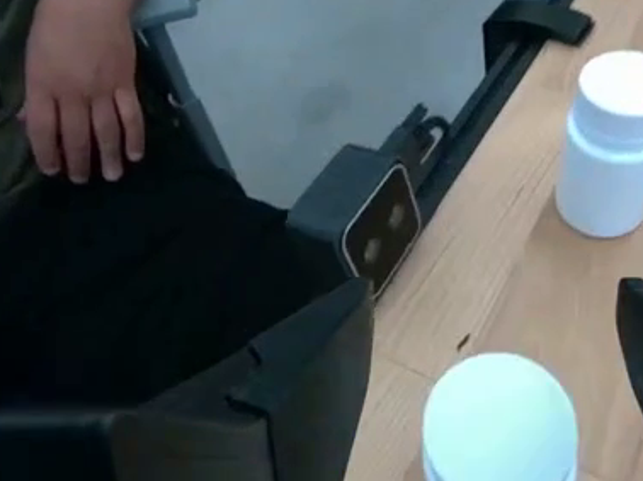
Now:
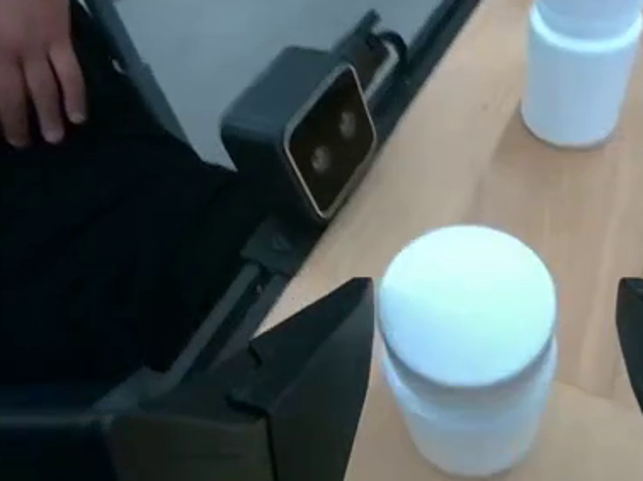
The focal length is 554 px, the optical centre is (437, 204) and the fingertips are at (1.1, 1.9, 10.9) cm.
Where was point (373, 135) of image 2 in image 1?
[418, 222]
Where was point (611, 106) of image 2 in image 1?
[640, 203]
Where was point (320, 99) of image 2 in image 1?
[373, 198]
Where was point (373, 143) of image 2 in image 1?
[417, 230]
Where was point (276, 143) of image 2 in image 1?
[335, 241]
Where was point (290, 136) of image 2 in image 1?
[346, 234]
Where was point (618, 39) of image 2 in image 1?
out of view
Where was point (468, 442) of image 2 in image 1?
out of view
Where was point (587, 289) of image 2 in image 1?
[611, 381]
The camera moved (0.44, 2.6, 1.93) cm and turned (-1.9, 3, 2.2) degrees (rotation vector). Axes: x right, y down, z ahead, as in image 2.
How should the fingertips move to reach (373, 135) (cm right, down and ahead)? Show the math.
Match in image 1: (418, 222)
Lens distortion: small
Without the rotation = (418, 222) rotated by (1.9, -3, -2.2) degrees = (389, 205)
Disparity in y = 205 − 135 = 70 px
Pixels from centre = 205 − 204 = 1 px
Depth = (focal length × move down − pixels from centre × move ahead) / disparity = (554 × 2.6 − 1 × 1.93) / 70 = (1440.4 − 1.93) / 70 = 1438.47 / 70 = 20.5 cm
Right of the camera = (x − centre x) × depth / focal length = (373 − 437) × 20.5 / 554 = -2.4 cm
Down from the camera = (y − centre y) × depth / focal length = (135 − 204) × 20.5 / 554 = -2.6 cm
From the fingertips = (right, down, depth) − fingertips = (-2.4, -2.6, 20.5) − (1.1, 1.9, 10.9) = (-3.5, -4.5, 9.6) cm
Between the fingers? no
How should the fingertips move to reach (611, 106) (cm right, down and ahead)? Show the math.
Match in image 1: (640, 203)
Lens distortion: small
Without the rotation = (640, 203) rotated by (1.9, -3, -2.2) degrees = (607, 178)
Disparity in y = 178 − 106 = 72 px
Pixels from centre = 178 − 204 = -26 px
Depth = (focal length × move down − pixels from centre × move ahead) / disparity = (554 × 2.6 − (-26) × 1.93) / 72 = (1440.4 − (-50.18)) / 72 = 1490.58 / 72 = 20.7 cm
Right of the camera = (x − centre x) × depth / focal length = (611 − 437) × 20.7 / 554 = 6.5 cm
Down from the camera = (y − centre y) × depth / focal length = (106 − 204) × 20.7 / 554 = -3.7 cm
From the fingertips = (right, down, depth) − fingertips = (6.5, -3.7, 20.7) − (1.1, 1.9, 10.9) = (5.4, -5.6, 9.8) cm
Between the fingers? no
